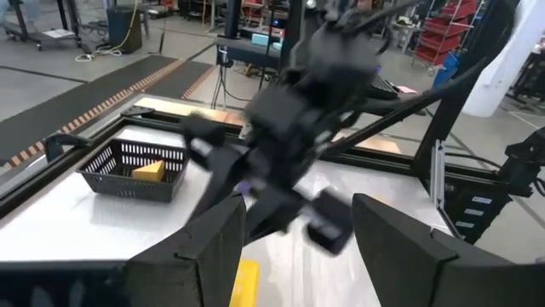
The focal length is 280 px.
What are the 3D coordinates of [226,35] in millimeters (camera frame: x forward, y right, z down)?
(1139, -200, -501)

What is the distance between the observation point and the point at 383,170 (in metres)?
0.720

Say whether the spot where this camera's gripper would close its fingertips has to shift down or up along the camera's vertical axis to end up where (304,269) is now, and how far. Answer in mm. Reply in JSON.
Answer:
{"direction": "down", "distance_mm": 158}

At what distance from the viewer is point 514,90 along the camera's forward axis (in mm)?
4710

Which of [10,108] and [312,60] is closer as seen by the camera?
[312,60]

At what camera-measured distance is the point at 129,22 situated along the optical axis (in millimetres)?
4385

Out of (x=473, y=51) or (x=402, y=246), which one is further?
(x=473, y=51)

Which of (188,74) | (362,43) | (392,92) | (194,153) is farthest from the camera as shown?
(188,74)

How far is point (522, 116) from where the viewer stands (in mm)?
4262

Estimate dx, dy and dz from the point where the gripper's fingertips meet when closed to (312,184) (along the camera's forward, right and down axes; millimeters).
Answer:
(515, 73, 45)

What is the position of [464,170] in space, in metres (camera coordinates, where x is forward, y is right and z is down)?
(0.726, 0.503, 0.037)

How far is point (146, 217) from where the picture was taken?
1.523ft

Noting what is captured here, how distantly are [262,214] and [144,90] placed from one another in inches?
138.25

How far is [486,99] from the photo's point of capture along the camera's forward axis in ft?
12.137

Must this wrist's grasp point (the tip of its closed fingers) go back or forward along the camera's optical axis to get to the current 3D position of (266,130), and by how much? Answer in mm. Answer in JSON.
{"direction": "forward", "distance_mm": 110}

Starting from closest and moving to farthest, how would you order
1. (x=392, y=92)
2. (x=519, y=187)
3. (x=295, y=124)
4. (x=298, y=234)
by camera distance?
(x=295, y=124) < (x=298, y=234) < (x=519, y=187) < (x=392, y=92)

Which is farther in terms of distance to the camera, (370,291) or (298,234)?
(298,234)

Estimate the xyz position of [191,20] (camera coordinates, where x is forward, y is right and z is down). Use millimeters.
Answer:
(6257, -1917, -3110)

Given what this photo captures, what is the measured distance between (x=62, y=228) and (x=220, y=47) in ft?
3.072

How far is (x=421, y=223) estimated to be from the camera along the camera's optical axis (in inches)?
3.06

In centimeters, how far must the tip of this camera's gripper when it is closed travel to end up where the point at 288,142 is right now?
10.9

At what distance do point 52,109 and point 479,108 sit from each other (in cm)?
510.7

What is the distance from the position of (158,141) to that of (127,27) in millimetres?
4737

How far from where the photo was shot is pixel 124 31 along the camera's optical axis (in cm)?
443.2

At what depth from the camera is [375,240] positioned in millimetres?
87

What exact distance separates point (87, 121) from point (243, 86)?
68.98 inches

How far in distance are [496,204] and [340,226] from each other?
74.9 cm
